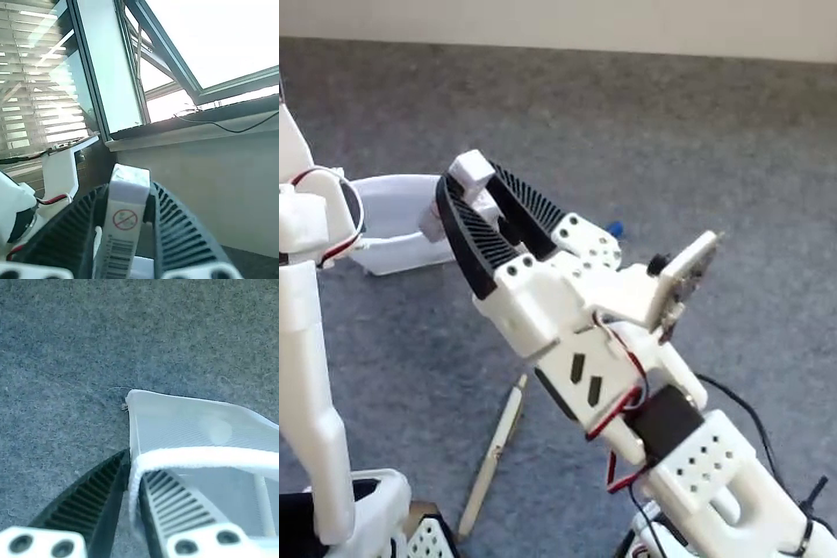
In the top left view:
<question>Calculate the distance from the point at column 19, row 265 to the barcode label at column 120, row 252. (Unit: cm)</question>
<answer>6.1</answer>
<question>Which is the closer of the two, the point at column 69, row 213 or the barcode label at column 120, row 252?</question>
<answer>point at column 69, row 213</answer>
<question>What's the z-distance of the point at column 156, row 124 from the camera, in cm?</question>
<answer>58.1</answer>
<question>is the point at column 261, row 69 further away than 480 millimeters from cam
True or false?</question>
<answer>true</answer>
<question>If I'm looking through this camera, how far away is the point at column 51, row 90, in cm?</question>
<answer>74.4</answer>
